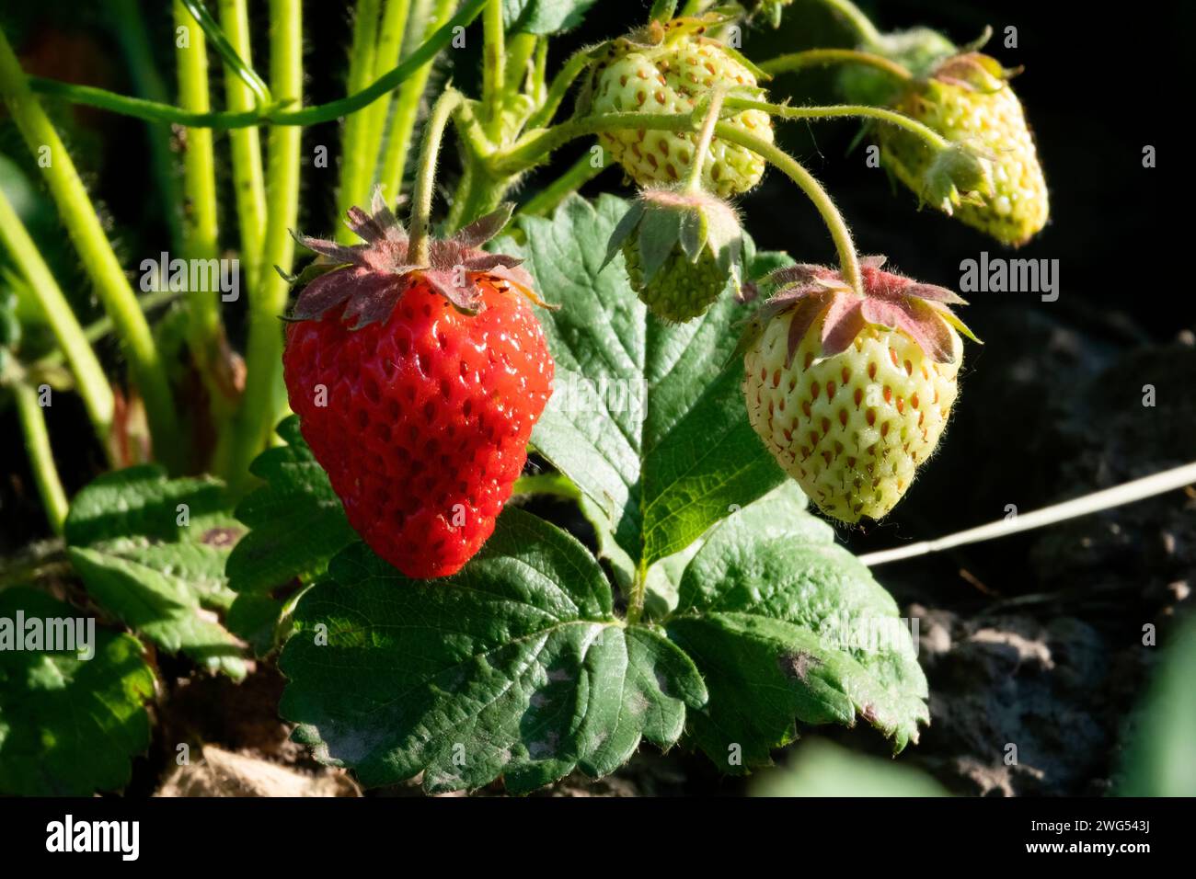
I'd like the distance from the camera to point 724,588. No need to be exact. Tell me briefly. -> Maybe 0.27 m.
Range to the strawberry leaf at 481,667? No need to be exact. Tell me briefly. -> Roughly 0.25 m.
Please compute the straight-line distance between the strawberry leaf at 481,667 and the strawberry calyx at 396,268. No need to be exact. Tell me briefly. -> About 0.05 m, straight-line.
In this picture, how far from the camera is the unripe green strawberry at 852,382? No need to be exact. Tell me briefly. -> Roughly 0.24 m from the viewpoint.
camera to the ripe red strawberry at 419,386 distance pls
No need to be exact. Tell me briefly. -> 0.23 m or so.
